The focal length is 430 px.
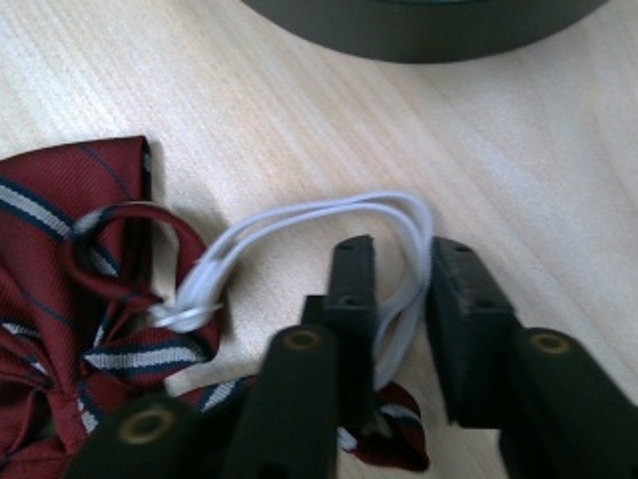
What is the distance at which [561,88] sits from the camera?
10.8cm

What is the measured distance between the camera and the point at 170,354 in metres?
0.106

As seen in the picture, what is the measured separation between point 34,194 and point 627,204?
0.490ft

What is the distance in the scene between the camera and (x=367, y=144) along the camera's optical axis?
0.370 ft

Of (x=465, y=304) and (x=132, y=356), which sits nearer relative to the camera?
(x=465, y=304)

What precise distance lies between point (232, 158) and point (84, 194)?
37 mm

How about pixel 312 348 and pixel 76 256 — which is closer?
pixel 312 348

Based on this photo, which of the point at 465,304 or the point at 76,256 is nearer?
the point at 465,304

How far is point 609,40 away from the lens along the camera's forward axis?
106 millimetres

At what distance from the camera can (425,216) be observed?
11.0cm

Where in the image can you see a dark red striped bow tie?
[24,300]

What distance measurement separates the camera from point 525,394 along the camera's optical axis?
6.0 cm

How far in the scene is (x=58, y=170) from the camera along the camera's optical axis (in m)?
0.113

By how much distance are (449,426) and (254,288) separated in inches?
2.48

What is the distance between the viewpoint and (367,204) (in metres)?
0.111

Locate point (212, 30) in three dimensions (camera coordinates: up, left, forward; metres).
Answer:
(0.055, 0.028, 0.117)

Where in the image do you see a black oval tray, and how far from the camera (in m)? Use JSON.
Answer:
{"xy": [433, 38], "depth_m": 0.096}

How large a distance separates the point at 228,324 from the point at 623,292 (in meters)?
0.104

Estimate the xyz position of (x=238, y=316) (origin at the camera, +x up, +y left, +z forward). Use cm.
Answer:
(-2.0, 2.1, 11.7)
